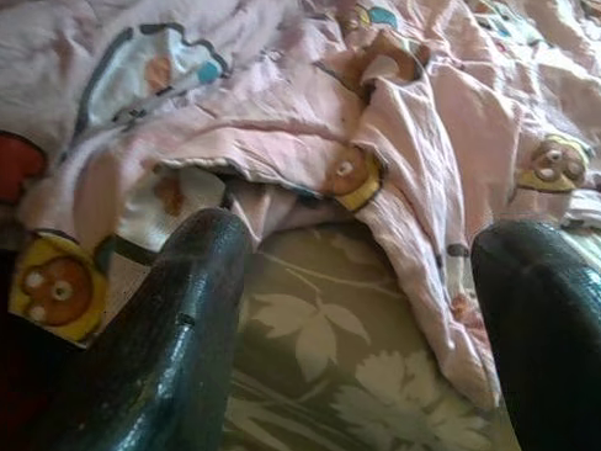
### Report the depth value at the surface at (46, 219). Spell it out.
fourteen inches

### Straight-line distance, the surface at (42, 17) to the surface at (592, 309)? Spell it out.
eighteen inches

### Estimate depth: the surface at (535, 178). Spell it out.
seventeen inches

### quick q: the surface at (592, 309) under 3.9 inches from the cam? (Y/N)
Y

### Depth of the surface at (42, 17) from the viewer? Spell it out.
sixteen inches

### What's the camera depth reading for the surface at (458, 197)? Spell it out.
sixteen inches

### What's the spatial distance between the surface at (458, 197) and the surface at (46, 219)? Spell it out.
thirteen inches

